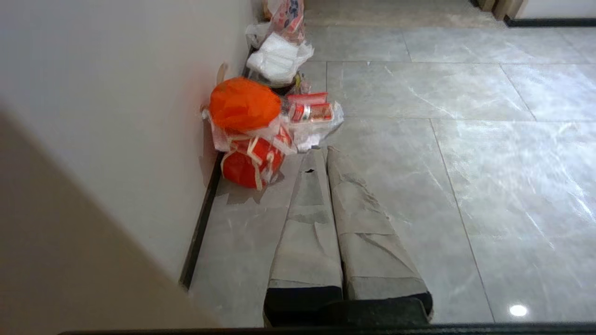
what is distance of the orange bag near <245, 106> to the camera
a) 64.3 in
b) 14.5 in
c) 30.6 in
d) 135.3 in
c
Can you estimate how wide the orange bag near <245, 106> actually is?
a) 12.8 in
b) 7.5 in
b
